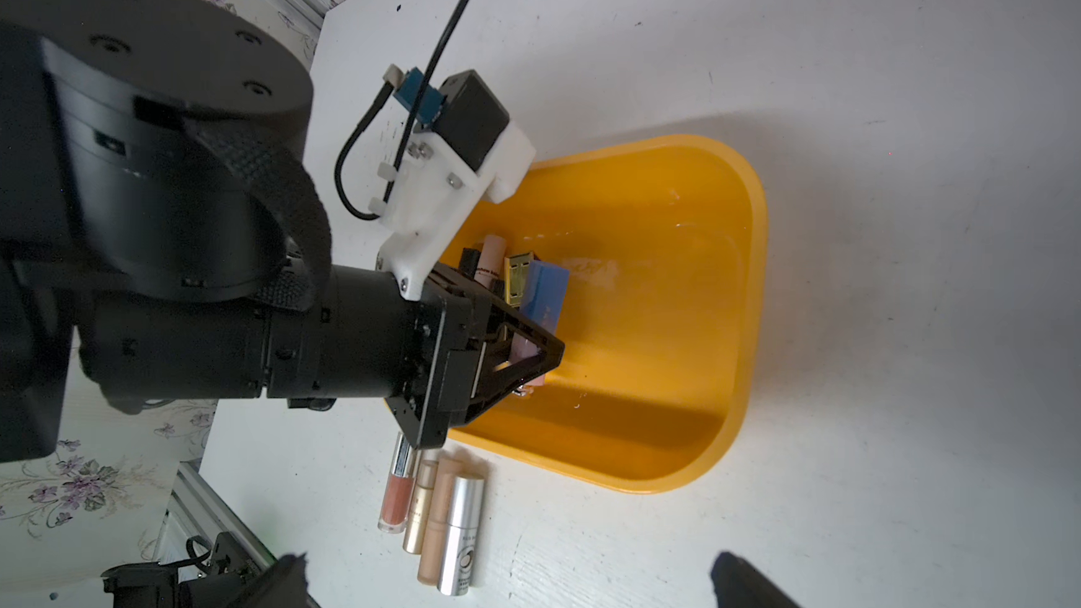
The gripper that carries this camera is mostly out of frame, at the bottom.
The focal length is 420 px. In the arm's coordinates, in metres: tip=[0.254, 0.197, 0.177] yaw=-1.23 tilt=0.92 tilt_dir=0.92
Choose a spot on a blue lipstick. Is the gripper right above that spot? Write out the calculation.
Blue lipstick: pixel (543, 295)
Where the gripper would land: (687, 514)
Error right in the image ≈ -0.056 m
Error up in the image ≈ 0.114 m
Image right, in the arm's axes = (cos(yaw), sin(yaw)) = (cos(-1.23), sin(-1.23)) = (0.334, -0.942)
Image up, in the arm's axes = (-sin(yaw), cos(yaw)) = (0.942, 0.334)
Move = error right · image right + error up · image up = -0.056 · (0.334, -0.942) + 0.114 · (0.942, 0.334) = (0.089, 0.091) m
Goal = tip + move = (0.254, 0.197) + (0.089, 0.091) = (0.343, 0.288) m
Length of the move = √(0.089² + 0.091²) = 0.127 m
Lined up (within 0.02 m)? 0.127 ≥ 0.02, so no
